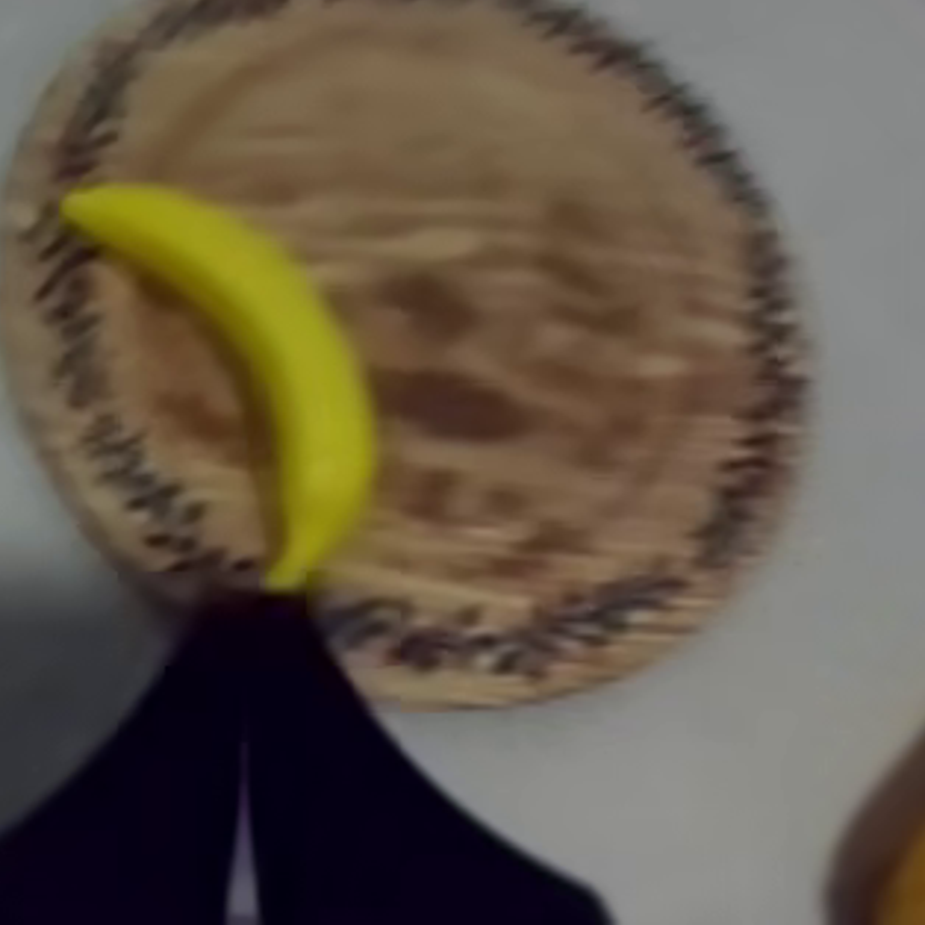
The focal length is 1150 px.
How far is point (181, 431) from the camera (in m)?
0.36
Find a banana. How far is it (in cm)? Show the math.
Position in the image: (166, 231)
Endpoints: (155, 187), (346, 536)
Size in the image = √((346 - 155)² + (536 - 187)²) = 398 px
Real size ≈ 12.7 cm
Distance = focal length · real size / size in the image = 1150 · 12.7 / 398 = 36.7 cm
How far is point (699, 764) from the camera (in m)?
0.36
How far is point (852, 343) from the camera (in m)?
0.43
